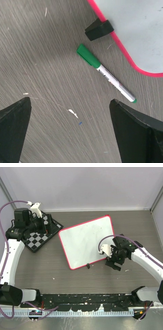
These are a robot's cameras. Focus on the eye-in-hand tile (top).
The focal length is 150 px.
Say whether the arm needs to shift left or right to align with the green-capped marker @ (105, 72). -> right
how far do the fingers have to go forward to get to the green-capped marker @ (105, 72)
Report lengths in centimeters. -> approximately 6.7 cm
